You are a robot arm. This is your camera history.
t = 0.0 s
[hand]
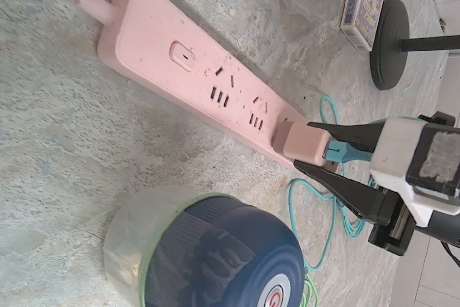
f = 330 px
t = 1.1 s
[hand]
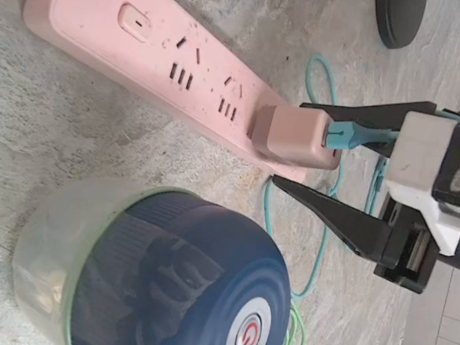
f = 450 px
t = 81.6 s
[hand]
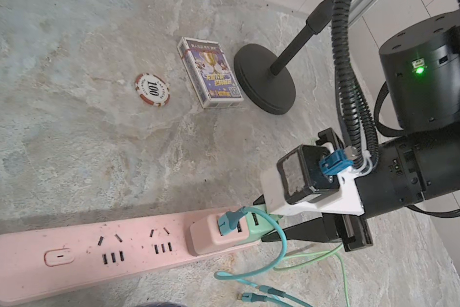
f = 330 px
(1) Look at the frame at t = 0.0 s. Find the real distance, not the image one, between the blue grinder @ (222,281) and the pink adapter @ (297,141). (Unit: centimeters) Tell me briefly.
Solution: Just about 15.8 centimetres.
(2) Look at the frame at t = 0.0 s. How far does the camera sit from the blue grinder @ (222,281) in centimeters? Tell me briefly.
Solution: 14.8 centimetres from the camera.
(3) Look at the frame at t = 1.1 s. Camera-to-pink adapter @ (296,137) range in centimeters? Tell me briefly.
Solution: The camera is 26.5 centimetres from the pink adapter @ (296,137).
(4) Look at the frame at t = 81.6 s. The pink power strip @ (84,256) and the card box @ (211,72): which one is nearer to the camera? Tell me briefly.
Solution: The pink power strip, I think.
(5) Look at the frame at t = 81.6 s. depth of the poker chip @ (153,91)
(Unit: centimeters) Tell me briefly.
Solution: I'd estimate 37.4 centimetres.
